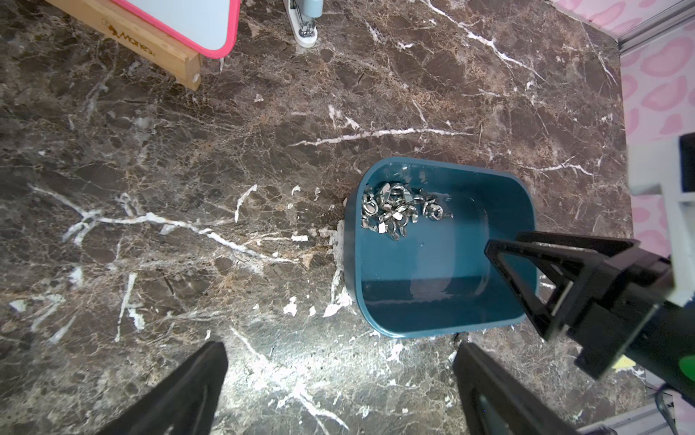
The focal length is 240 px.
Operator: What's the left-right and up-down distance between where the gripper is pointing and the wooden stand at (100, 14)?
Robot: left 17.5 centimetres, then up 13.2 centimetres
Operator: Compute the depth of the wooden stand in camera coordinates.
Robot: 17.7 centimetres
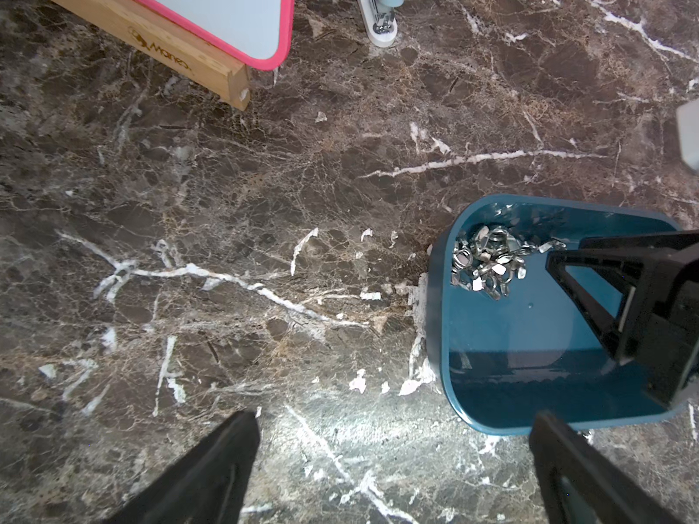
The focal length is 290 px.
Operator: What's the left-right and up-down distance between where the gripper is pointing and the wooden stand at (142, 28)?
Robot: left 14.7 centimetres, then up 12.5 centimetres
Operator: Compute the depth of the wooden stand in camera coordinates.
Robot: 17.1 centimetres
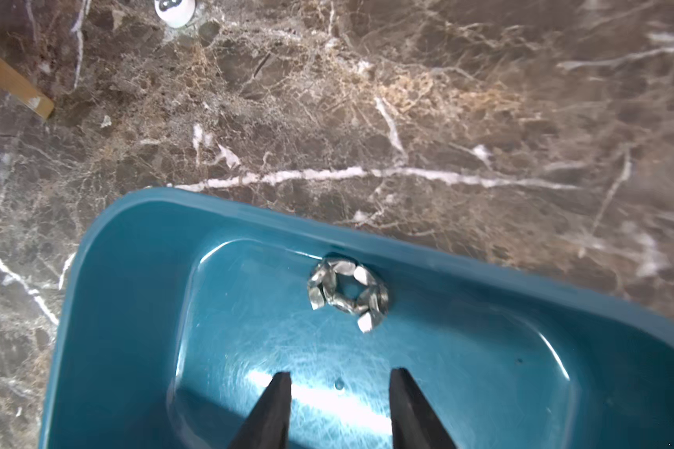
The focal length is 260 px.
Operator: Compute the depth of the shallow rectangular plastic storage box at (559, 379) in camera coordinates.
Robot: 12.8 centimetres
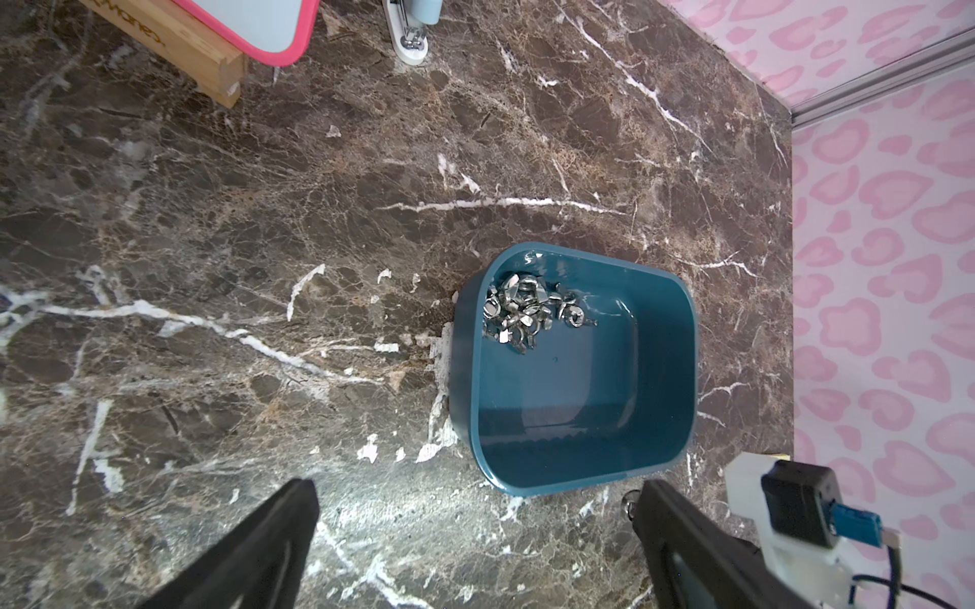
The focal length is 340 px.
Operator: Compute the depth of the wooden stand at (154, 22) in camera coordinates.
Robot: 15.5 centimetres
